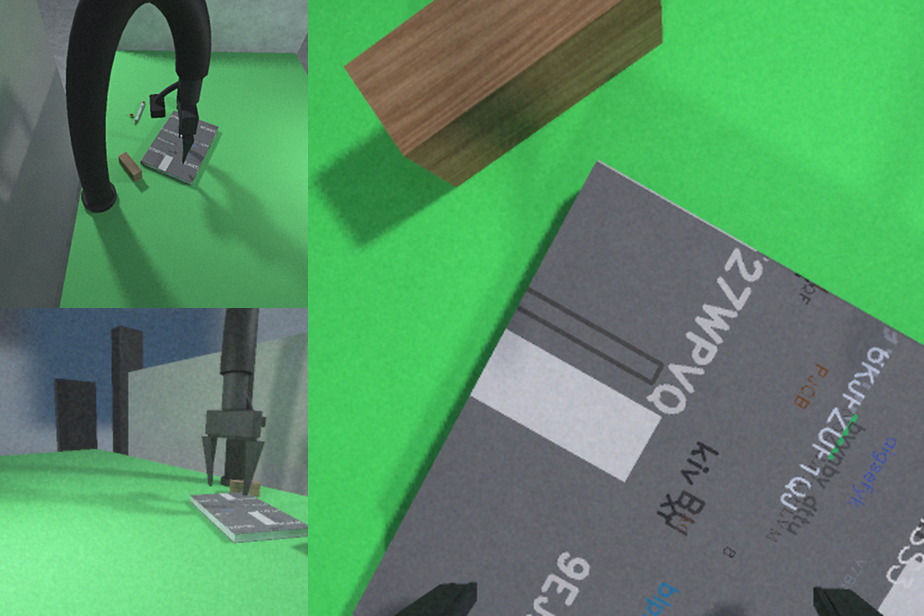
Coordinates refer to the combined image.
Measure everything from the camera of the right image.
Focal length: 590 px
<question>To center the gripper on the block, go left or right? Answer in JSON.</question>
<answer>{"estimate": "left"}</answer>
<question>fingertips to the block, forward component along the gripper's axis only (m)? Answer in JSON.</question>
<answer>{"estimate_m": 0.008}</answer>
